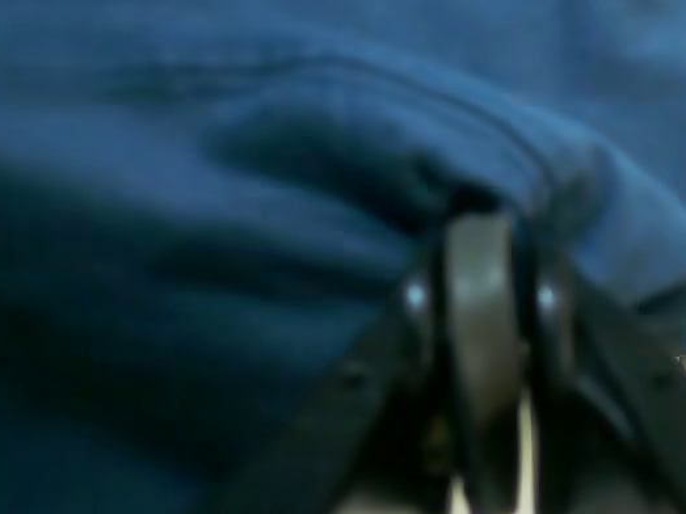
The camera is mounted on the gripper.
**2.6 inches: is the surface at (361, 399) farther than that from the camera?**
yes

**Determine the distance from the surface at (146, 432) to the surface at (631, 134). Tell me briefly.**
~5.1 inches

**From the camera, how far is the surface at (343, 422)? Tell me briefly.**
Around 3.1 inches.

